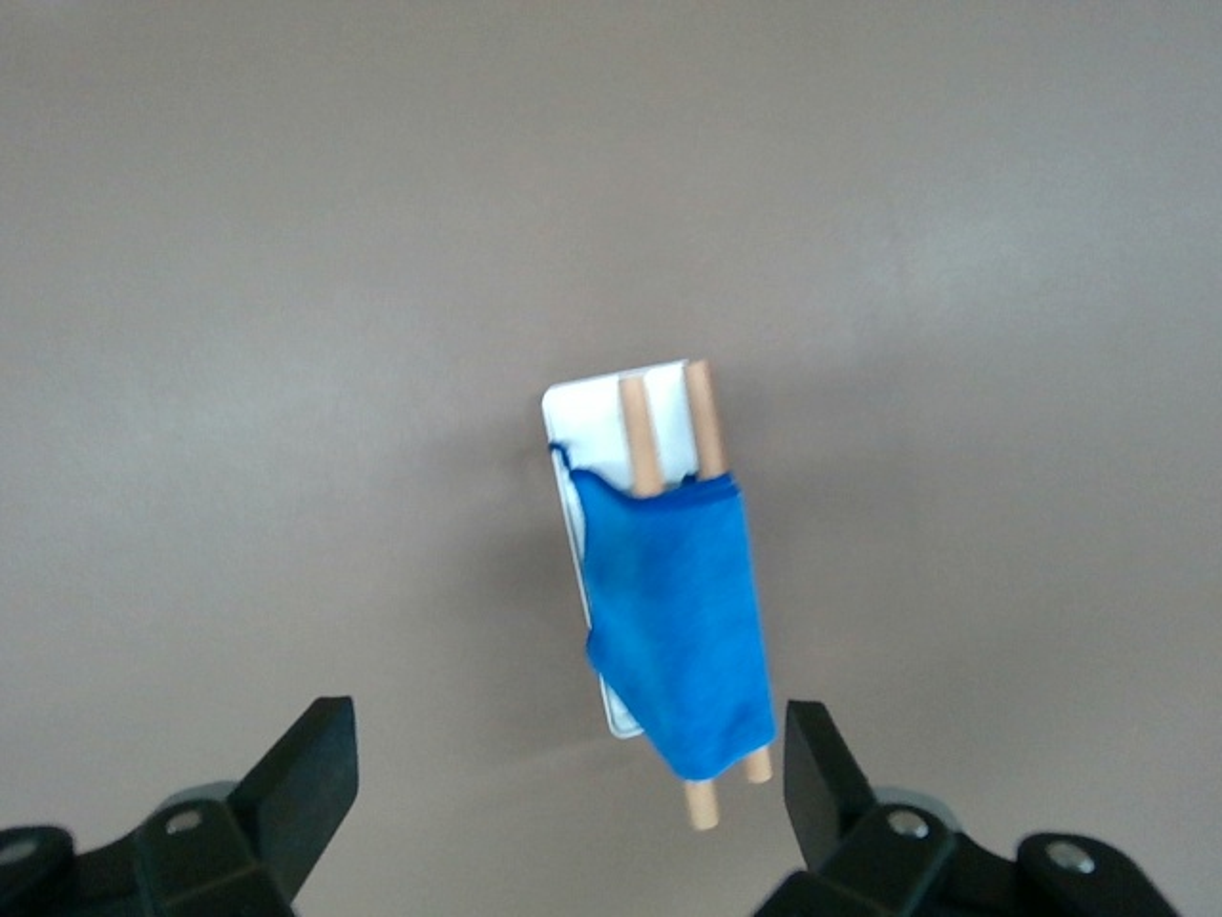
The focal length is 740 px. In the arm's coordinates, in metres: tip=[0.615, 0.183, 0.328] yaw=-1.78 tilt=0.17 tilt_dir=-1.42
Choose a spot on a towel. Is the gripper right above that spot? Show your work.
Towel: pixel (676, 644)
Where the gripper would land: (525, 547)
Offset right in the picture ~ 0.071 m
Offset up in the picture ~ -0.036 m
Picture right, in the arm's axes = (cos(yaw), sin(yaw)) = (cos(-1.78), sin(-1.78)) = (-0.208, -0.978)
Picture up, in the arm's axes = (-sin(yaw), cos(yaw)) = (0.978, -0.208)
Move = offset right * picture right + offset up * picture up = 0.071 * (-0.208, -0.978) + (-0.036) * (0.978, -0.208) = (-0.050, -0.062) m
Target = tip + move = (0.615, 0.183) + (-0.050, -0.062) = (0.565, 0.121) m
Distance to move = sqrt((-0.050)**2 + (-0.062)**2) = 0.080 m
Lined up (within 0.02 m)? 0.080 >= 0.02, so no
